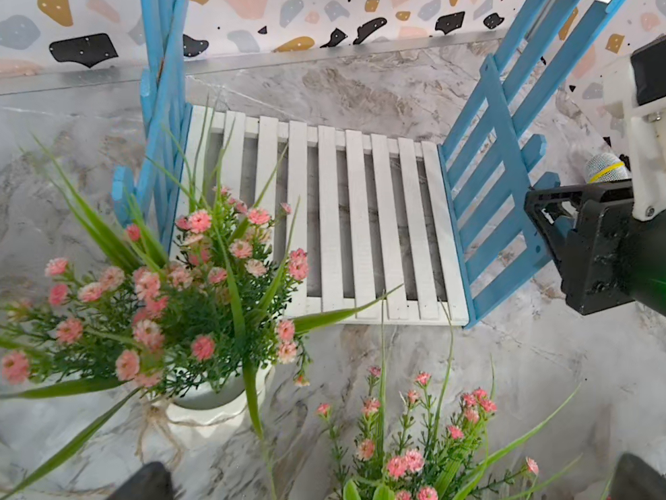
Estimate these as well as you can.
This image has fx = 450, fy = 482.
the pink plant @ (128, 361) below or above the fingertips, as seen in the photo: above
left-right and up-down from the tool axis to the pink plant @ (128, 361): 5.0 in to the left, 2.6 in down
